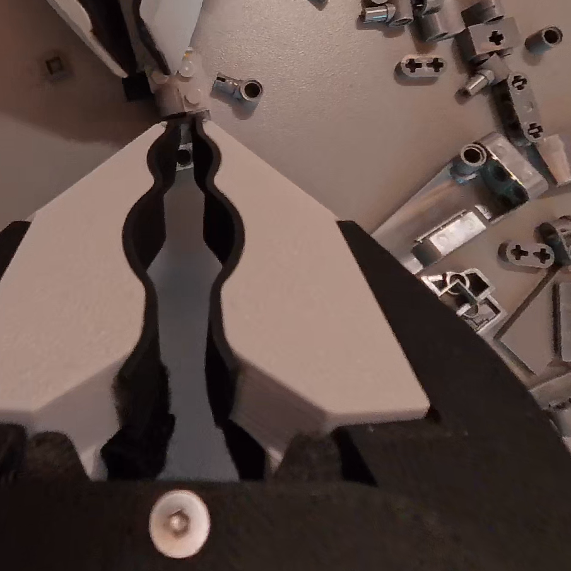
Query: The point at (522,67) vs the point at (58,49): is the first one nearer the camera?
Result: nope
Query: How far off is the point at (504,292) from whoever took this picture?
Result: 7 inches
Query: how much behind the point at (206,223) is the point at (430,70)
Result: 2 inches
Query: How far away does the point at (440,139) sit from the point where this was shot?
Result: 7 inches
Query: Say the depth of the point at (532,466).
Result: 3 inches
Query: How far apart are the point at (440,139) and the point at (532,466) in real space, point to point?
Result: 5 inches
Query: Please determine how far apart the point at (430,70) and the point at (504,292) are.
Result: 3 inches
